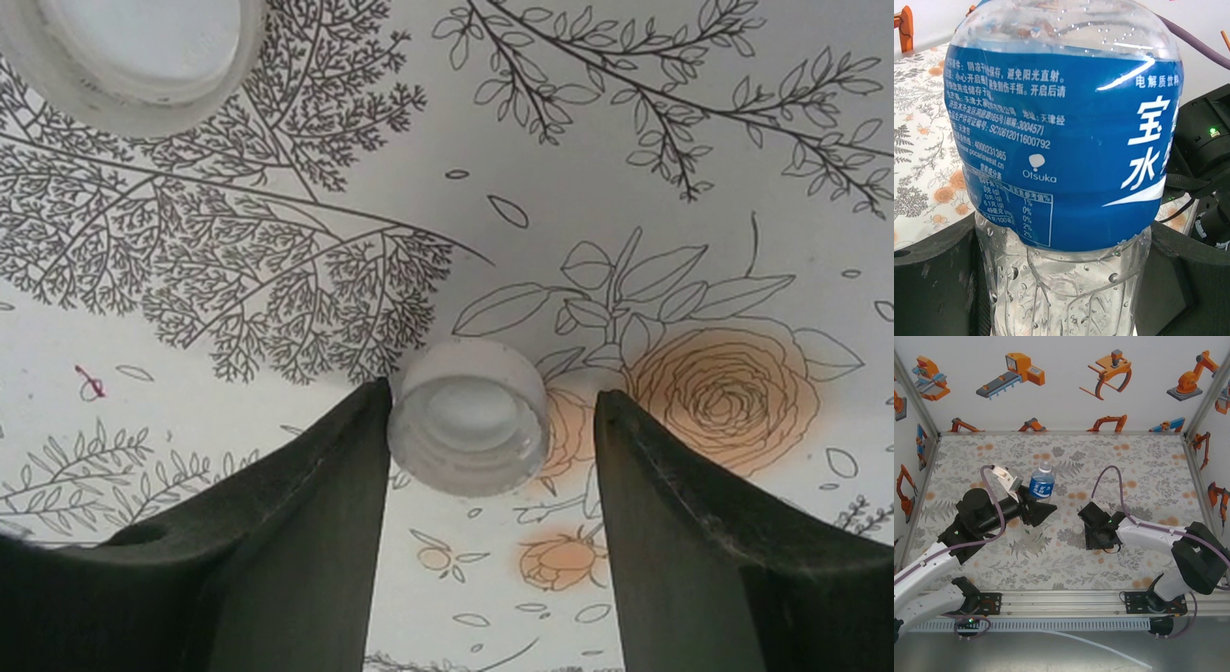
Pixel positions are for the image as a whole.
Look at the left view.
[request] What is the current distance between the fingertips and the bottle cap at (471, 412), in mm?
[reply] About 6mm from the bottle cap at (471, 412).
